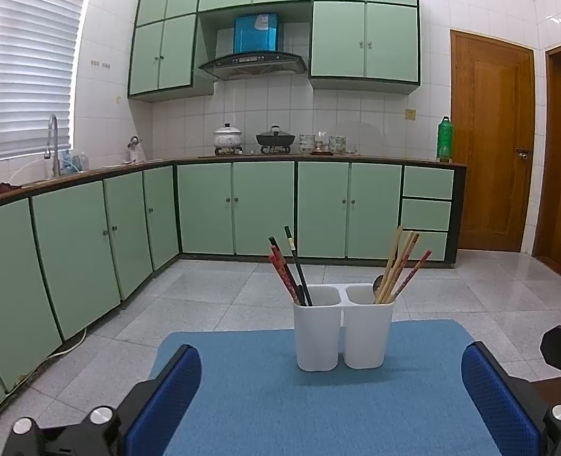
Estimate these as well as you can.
The point at (x=136, y=73) — depth? Roughly is fine. Say it as you would aloud. -> Two hundred thirty-two centimetres.
the depth at the point at (x=160, y=97)? Roughly is fine. Say it as you would aloud. -> Two hundred fifty-four centimetres.
What's the z-distance of the point at (x=235, y=354) from the camera? Roughly is fine. Say it as you would aloud. -> Fifty-three centimetres.
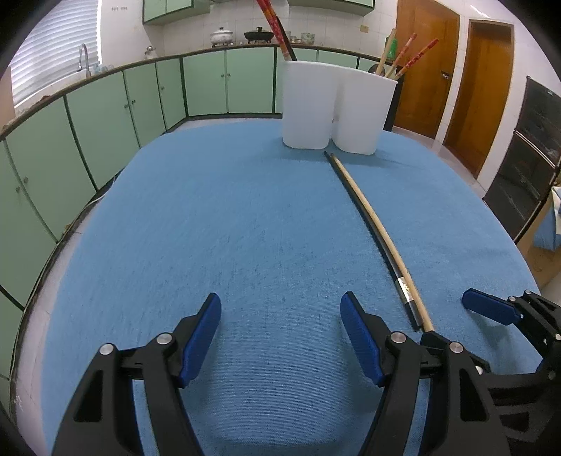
The point at (x=334, y=401) — depth? Roughly is fine. Say it as you would aloud. -> Nine centimetres.
the depth at the point at (x=255, y=59)? Roughly is fine. Say it as you would aloud. -> One hundred forty-two centimetres.
What's the z-distance of the point at (x=319, y=54) from the camera? Roughly is fine. Say it as you would aloud. -> One hundred thirty-three centimetres.
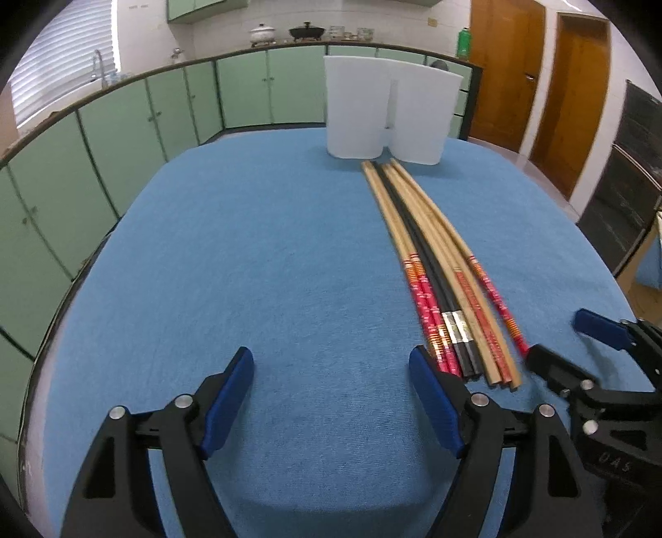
The point at (x=306, y=92) — depth? Roughly is fine. Say it as you would aloud. -> One hundred fifty-eight centimetres.
the depth at the point at (x=430, y=212)? Roughly is fine. Say it as you would aloud. -> Twenty centimetres.
What's the z-distance of the point at (x=260, y=351) from the camera? Roughly is fine. Say it as you would aloud. -> Thirteen centimetres.
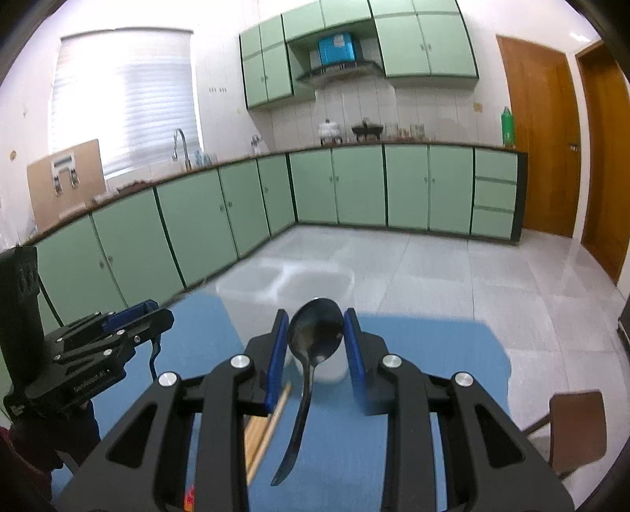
The point at (x=489, y=146) — depth? Roughly is fine. Say it as you would aloud. -> One hundred twenty-eight centimetres.
the depth at the point at (x=202, y=83)? Roughly is fine. Say it as you would aloud. -> One hundred sixty-eight centimetres.
What's the z-distance of the point at (x=404, y=332) from the camera? Roughly is fine. Say it as you would aloud. -> Thirty-two centimetres.
